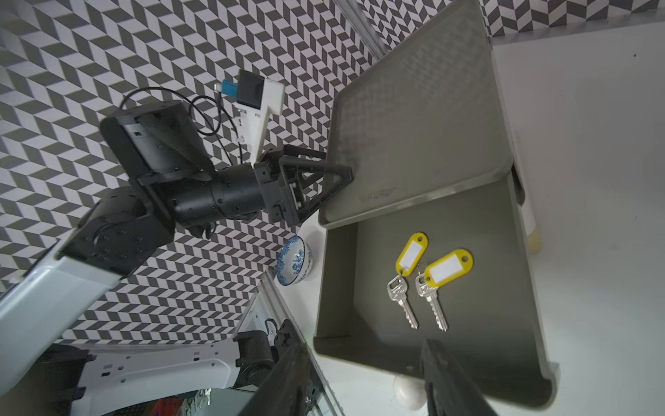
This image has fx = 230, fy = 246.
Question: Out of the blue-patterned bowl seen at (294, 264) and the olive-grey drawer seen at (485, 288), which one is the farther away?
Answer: I'd go with the blue-patterned bowl.

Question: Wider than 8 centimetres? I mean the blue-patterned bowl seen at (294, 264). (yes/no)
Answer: Yes.

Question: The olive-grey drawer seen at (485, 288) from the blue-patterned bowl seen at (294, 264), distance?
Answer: Around 47.7 centimetres.

